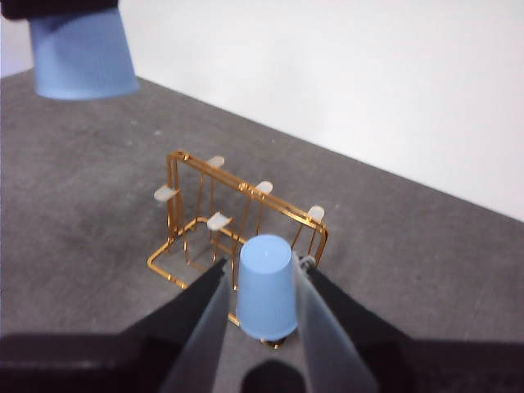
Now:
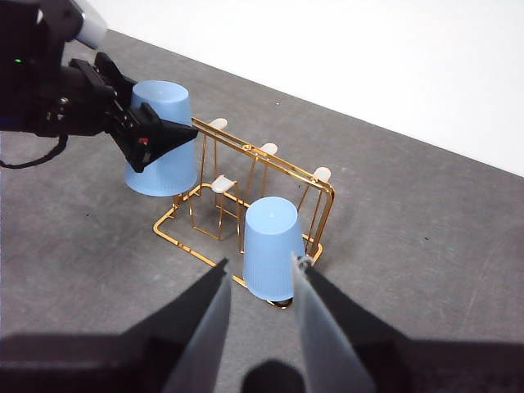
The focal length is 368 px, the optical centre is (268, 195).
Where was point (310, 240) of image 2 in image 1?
hidden
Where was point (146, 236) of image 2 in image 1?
[139, 270]
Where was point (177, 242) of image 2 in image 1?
[170, 277]
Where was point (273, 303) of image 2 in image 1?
[265, 342]
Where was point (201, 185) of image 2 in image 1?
[197, 220]
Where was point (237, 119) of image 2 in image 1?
[234, 155]
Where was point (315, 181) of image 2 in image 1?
[309, 220]
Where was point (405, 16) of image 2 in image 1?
[395, 64]
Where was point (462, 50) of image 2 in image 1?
[449, 96]
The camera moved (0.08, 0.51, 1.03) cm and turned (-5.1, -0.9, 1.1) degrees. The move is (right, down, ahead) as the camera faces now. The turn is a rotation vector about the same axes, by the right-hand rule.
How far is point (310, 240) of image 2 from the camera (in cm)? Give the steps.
Same point in image 1: hidden, so can't triangulate
Estimated depth ≈ 56.0 cm
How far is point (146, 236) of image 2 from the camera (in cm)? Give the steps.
Same point in image 1: (139, 270)
Lens distortion: small
Without the rotation = (139, 270) rotated by (5.1, 0.9, -1.1) degrees = (148, 238)
Shift in x = 148 − 146 = 2 px, too small to triangulate
Estimated depth ≈ 52.8 cm
